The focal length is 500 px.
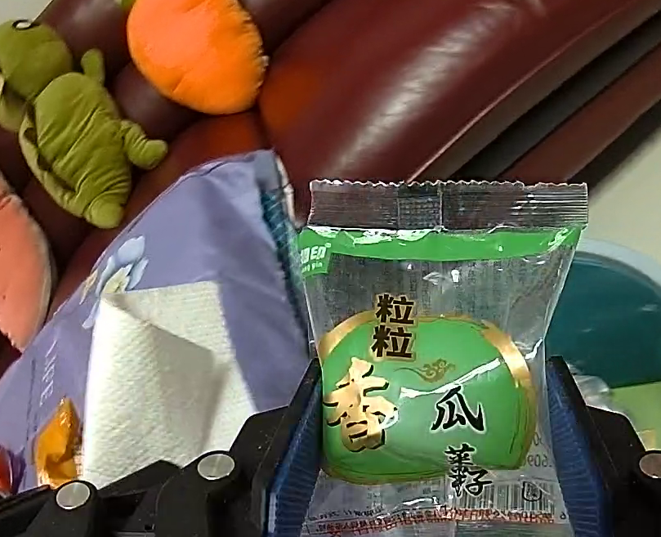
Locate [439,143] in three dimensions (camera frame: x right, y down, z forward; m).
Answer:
(0.129, -0.150, 0.580)

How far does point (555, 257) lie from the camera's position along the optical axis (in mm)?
113

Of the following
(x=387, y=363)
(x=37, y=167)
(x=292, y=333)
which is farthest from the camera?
(x=37, y=167)

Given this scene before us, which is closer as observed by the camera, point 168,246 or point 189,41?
point 168,246

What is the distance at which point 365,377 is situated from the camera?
0.366 feet

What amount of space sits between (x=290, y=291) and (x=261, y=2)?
2.331ft

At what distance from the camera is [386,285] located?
0.390 ft

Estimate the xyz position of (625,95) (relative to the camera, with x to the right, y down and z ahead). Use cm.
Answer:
(43.8, -26.6, 63.3)

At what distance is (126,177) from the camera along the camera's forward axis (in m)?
0.920

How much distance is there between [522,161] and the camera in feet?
2.151

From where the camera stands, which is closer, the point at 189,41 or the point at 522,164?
the point at 522,164

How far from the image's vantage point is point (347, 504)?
0.105 m

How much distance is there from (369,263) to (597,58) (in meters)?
0.653

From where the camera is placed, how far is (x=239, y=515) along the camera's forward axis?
77mm

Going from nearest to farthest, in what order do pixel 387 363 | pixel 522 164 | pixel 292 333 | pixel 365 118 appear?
1. pixel 387 363
2. pixel 292 333
3. pixel 365 118
4. pixel 522 164

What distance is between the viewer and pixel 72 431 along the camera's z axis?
0.420 metres

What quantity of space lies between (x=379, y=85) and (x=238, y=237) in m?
0.262

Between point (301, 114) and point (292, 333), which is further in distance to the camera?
point (301, 114)

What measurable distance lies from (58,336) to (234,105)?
1.689ft

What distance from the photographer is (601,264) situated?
28.9 cm

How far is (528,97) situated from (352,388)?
0.579m

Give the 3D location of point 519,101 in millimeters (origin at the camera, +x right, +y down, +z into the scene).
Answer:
(232, -211, 575)
